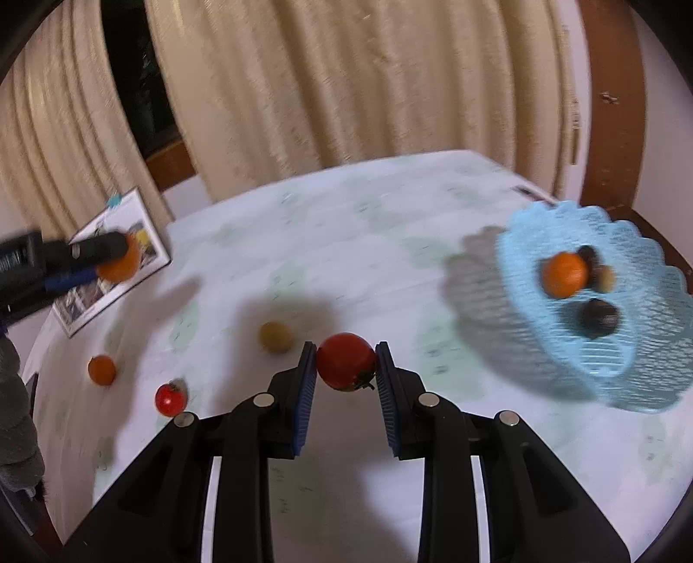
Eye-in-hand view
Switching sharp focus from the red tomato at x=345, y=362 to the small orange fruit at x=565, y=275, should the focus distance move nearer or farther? Farther.
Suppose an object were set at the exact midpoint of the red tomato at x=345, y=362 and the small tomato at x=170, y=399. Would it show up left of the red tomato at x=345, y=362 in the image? Yes.
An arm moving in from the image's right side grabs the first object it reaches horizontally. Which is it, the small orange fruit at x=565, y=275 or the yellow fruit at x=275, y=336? The small orange fruit.
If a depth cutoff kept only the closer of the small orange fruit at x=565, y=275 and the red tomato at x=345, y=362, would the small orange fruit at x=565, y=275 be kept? No.
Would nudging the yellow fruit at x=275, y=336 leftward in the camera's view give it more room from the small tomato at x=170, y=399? No.
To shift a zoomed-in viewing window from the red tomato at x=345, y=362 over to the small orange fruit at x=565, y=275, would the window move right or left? Right.
